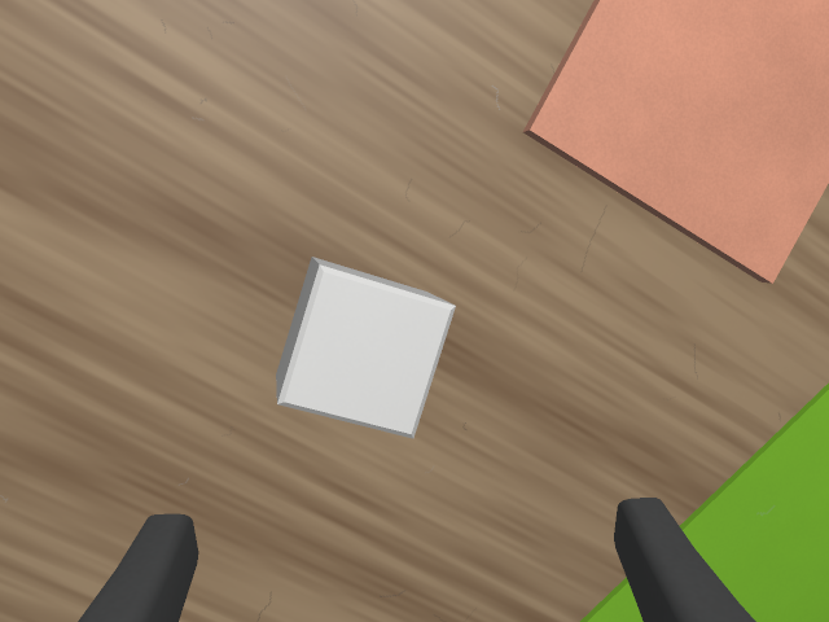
1. Vertically, in the gripper's view, how far is the tile at [701, 117] from the jaws' center line? In m, please. Count up as positive.
+0.046
2. Where does the tile at [701, 117] sit, left or right, with respect to the gripper?
right
3. How far does the hand need to go straight ahead to be even with the block at [362, 349]? In m, please.
0.044
4. What advance is still needed to bring the fingertips level with the tile at [701, 117]? In m, please.
0.095
5. From this vantage point, how far off is the surface at [23, 259]? In m, please.
0.156
6. Compute the left/right, up/down and forward/back components of the move to the surface at [749, 46], in the hand frame. In m, please. Positive means left and up and forward.
-0.088, +0.063, +0.102
